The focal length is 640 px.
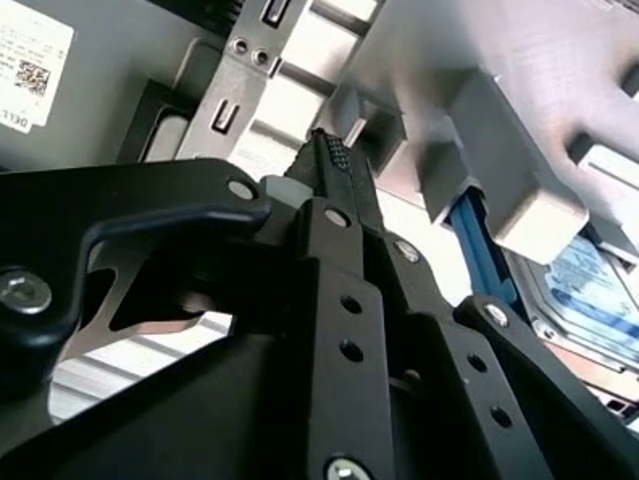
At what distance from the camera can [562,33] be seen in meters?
0.35

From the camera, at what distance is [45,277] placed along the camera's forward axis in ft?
0.25

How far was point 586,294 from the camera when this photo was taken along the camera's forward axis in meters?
0.32

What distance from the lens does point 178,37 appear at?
194 mm

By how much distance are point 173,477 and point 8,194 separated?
4.6cm

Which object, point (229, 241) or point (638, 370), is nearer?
point (229, 241)

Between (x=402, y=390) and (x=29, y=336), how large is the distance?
5.2 cm

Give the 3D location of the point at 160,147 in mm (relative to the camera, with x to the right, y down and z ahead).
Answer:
(-51, -30, 203)

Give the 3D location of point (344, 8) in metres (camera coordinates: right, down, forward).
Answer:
(0.013, -0.126, 0.344)

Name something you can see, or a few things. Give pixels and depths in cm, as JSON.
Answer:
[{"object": "disk", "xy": [602, 299], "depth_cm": 32.5}]

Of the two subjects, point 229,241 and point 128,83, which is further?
point 128,83

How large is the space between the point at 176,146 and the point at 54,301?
0.443 feet

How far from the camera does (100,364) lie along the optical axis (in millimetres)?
473

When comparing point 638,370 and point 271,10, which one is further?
point 638,370

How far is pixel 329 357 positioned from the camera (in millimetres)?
81

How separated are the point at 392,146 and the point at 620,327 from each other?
0.14 meters

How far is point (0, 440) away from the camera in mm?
68

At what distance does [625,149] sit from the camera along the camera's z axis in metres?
0.39
